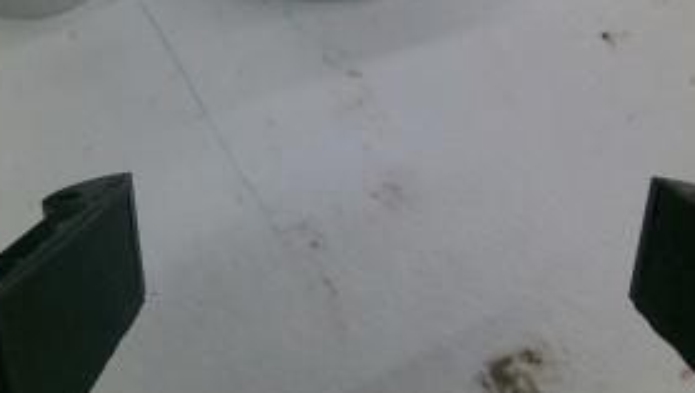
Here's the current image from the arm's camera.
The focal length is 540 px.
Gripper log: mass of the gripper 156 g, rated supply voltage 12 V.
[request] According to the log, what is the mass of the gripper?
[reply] The gripper has a mass of 156 g.
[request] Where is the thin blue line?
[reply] The thin blue line is on the white surface between the two gripper jaws.
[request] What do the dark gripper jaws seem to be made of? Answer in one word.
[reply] Plastic
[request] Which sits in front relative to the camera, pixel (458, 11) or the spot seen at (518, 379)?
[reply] That would be the spot seen at (518, 379).
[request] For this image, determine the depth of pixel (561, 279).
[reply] Pixel (561, 279) sits about 184 millimetres away.
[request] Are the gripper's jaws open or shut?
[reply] Open, wide apart
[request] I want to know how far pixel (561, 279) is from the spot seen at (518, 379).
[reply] It's about 37 millimetres.
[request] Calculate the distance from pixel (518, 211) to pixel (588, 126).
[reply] My estimate is 51 millimetres.
